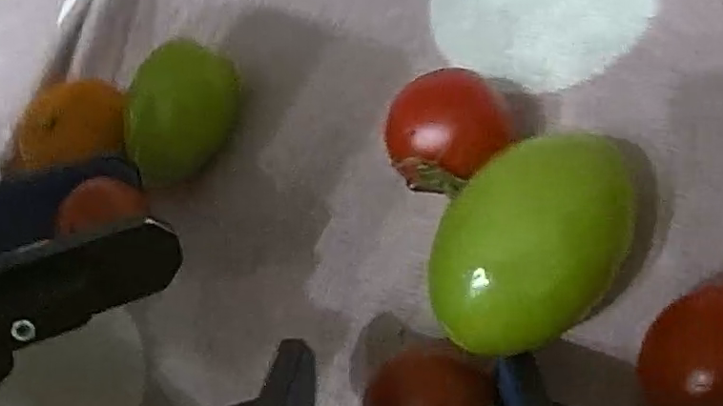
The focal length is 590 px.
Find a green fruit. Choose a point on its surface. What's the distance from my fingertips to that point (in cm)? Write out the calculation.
Where the fingertips would meet: pixel (415, 373), depth ≈ 12.9 cm
Green fruit: pixel (531, 245), depth ≈ 10.0 cm
Forward = object depth - fingertip depth = 10.0 - 12.9 = -2.9 cm
Right of the fingertips ≈ 2.0 cm
Down from the fingertips ≈ -3.1 cm
Straight-line distance = sqrt(forward^2 + right^2 + down^2) = sqrt((-2.9)^2 + 2.0^2 + (-3.1)^2) = 4.7 cm
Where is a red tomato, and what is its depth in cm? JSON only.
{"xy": [431, 404], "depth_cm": 11.0}
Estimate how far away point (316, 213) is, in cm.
16.0
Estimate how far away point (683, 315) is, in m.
0.106
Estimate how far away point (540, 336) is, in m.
0.104
